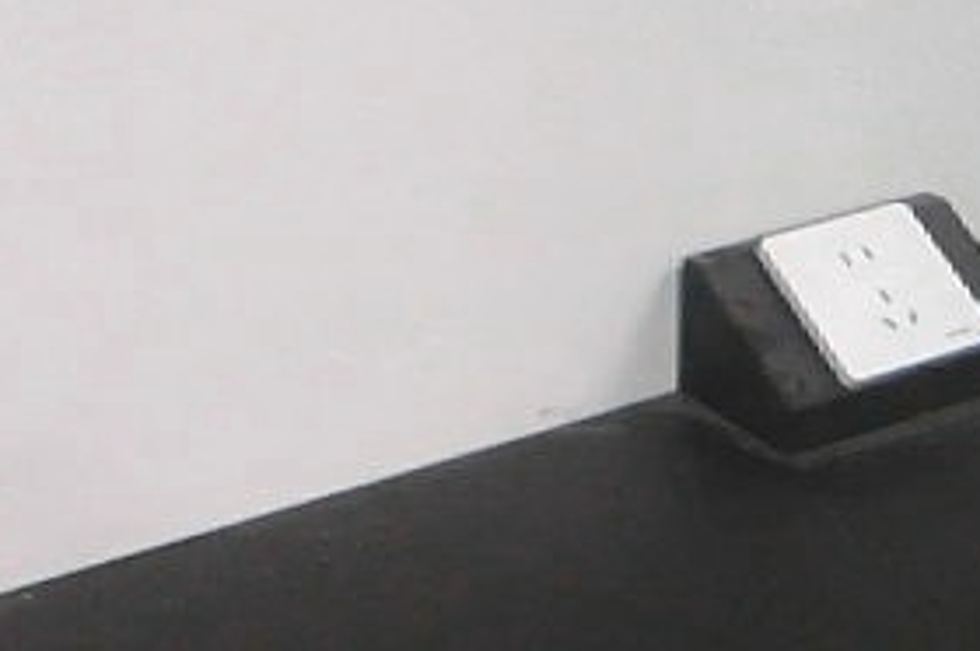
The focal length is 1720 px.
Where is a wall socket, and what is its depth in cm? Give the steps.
Position in the image: (883, 302)
Endpoints: (831, 222), (924, 362)
Size in the image = sqrt((924 - 831)^2 + (362 - 222)^2) = 168 px
Actual size: about 8.3 cm
Distance = focal length * actual size / size in the image = 1720 * 8.3 / 168 = 85.0 cm
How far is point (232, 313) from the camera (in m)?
0.716
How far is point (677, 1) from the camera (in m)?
0.751
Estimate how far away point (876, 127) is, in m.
0.831
